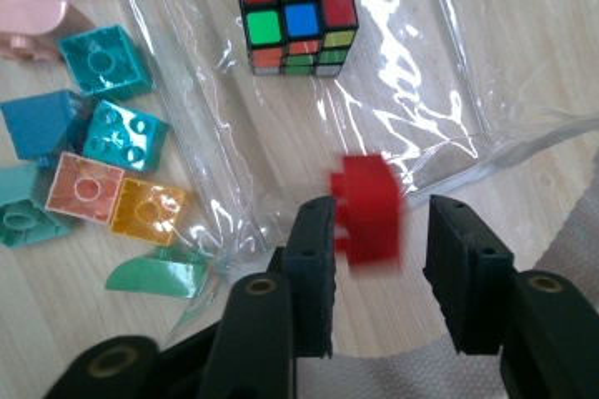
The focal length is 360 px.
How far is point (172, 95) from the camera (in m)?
0.22
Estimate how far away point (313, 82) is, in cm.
23.3
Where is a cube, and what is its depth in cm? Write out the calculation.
Pixel: (125, 132)
Endpoints: (118, 165), (135, 111)
Size in the image = sqrt((135 - 118)^2 + (165 - 111)^2) = 57 px
Physical size ≈ 3.1 cm
Depth = focal length * physical size / size in the image = 360 * 3.1 / 57 = 19.6 cm
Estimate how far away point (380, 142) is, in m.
0.24
